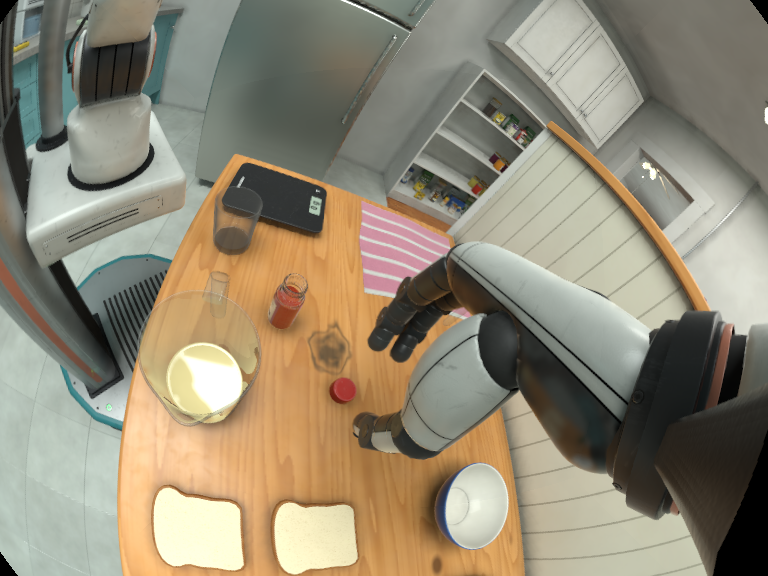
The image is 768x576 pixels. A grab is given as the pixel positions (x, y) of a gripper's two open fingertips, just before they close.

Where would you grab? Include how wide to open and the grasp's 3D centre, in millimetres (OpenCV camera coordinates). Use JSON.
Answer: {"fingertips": [[330, 375], [352, 408]], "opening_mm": 60, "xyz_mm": [-65, 158, 403]}

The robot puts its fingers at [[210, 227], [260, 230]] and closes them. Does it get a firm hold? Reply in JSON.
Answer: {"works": true}

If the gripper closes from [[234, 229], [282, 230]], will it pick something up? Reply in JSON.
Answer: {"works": false, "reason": "finger_hits_object"}

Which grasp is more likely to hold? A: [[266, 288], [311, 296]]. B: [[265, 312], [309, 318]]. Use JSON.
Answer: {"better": "A", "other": "slips"}

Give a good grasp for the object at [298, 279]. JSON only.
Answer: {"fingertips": [[269, 286], [309, 305]]}

